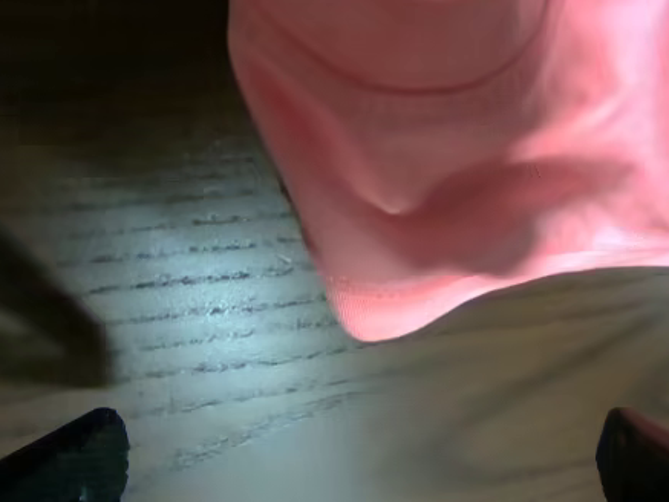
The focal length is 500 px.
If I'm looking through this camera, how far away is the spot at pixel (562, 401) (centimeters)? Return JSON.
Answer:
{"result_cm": 16.8}
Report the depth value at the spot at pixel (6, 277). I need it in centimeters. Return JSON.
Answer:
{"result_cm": 8.9}
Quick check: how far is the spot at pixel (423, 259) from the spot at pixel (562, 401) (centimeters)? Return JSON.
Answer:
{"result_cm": 9.5}
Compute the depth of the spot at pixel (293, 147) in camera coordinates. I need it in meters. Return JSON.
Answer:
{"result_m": 0.093}
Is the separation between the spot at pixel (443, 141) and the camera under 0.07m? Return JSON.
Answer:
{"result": false}
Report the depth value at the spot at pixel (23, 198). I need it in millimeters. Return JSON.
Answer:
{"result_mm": 84}
